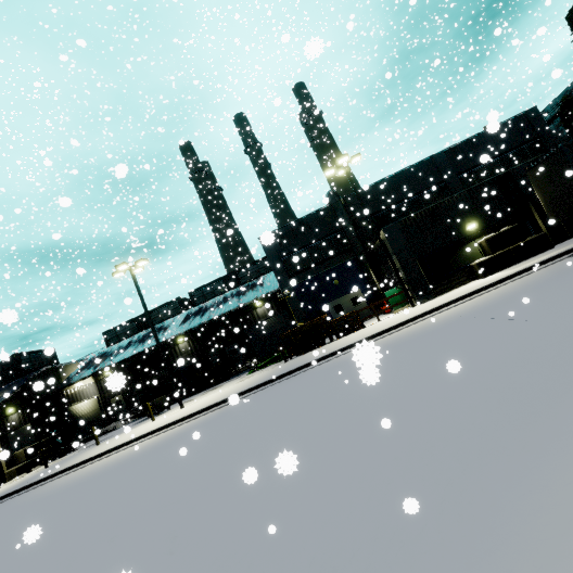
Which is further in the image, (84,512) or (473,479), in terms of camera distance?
(84,512)

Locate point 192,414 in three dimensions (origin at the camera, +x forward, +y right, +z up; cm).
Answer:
(1718, -457, -617)

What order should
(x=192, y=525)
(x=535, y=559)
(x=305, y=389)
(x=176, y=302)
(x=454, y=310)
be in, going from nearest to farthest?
(x=535, y=559), (x=192, y=525), (x=305, y=389), (x=454, y=310), (x=176, y=302)

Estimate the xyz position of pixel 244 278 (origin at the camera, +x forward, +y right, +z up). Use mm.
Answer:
(40935, -4921, 1040)

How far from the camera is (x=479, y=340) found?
838 centimetres

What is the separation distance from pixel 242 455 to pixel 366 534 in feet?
15.8

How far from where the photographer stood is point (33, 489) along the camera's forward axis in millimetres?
17445

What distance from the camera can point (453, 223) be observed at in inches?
803

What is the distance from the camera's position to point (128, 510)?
741 centimetres

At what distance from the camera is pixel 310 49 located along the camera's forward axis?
191 centimetres

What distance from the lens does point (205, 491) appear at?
21.4ft

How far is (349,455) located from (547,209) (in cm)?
1523

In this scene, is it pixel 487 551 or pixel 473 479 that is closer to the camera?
pixel 487 551

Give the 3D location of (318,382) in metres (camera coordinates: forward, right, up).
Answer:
(12.11, 1.10, -3.27)

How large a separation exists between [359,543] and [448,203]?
20.7 metres

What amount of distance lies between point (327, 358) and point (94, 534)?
36.6 feet

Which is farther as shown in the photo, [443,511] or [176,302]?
[176,302]

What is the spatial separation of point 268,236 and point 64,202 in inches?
181

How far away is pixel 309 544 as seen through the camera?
143 inches

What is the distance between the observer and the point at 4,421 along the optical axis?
33932 mm

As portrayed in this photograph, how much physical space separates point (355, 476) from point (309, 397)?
5811 millimetres

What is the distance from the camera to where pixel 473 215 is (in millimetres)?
20271

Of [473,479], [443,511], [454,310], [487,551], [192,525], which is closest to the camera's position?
[487,551]
